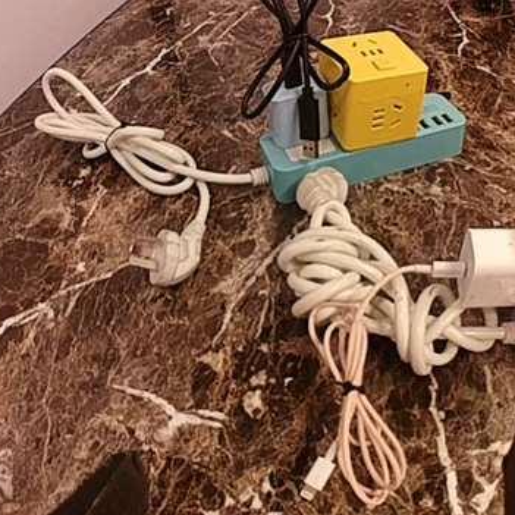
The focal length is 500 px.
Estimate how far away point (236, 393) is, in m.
0.26
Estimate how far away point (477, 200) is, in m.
0.35
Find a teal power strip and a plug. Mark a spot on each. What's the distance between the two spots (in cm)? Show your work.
Teal power strip: pixel (442, 128), depth ≈ 36.7 cm
Plug: pixel (170, 257), depth ≈ 29.4 cm
Difference across the image ≈ 20.6 cm
Depth difference = 36.7 - 29.4 = 7.3 cm
Total distance = sqrt(difference across the image^2 + depth difference^2) = sqrt(20.6^2 + 7.3^2) = 21.9 cm
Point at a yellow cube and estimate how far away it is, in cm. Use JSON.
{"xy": [376, 106], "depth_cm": 32.6}
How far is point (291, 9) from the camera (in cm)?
61.7
